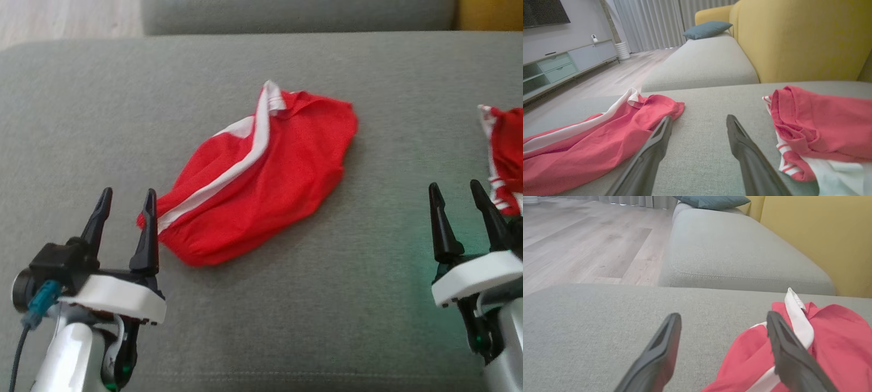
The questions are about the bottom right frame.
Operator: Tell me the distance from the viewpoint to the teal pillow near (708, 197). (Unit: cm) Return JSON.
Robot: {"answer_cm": 160.1}
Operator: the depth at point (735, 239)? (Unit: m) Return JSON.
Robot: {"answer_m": 0.845}
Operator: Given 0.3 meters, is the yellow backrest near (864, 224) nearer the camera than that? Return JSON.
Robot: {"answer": false}
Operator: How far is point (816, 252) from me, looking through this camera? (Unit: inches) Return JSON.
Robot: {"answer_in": 32.8}
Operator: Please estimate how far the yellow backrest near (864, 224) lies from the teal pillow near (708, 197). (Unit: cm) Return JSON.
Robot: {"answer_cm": 118.8}
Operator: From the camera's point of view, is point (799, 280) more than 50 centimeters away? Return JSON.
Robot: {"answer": true}
